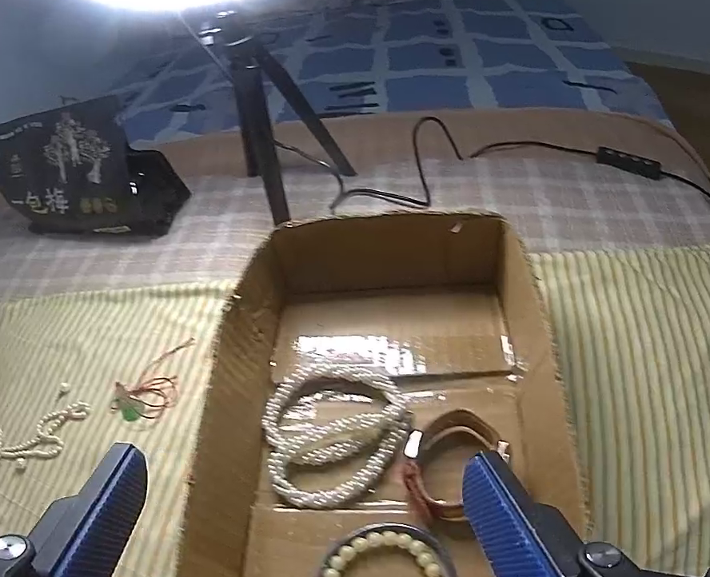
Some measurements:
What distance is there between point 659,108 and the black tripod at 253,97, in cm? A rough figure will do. 53 cm
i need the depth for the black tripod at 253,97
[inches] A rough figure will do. 15 in
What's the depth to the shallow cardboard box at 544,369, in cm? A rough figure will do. 24 cm
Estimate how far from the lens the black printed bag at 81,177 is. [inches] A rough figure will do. 17 in
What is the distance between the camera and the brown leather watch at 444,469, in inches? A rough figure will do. 10 in
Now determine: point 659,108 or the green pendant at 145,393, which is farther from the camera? point 659,108
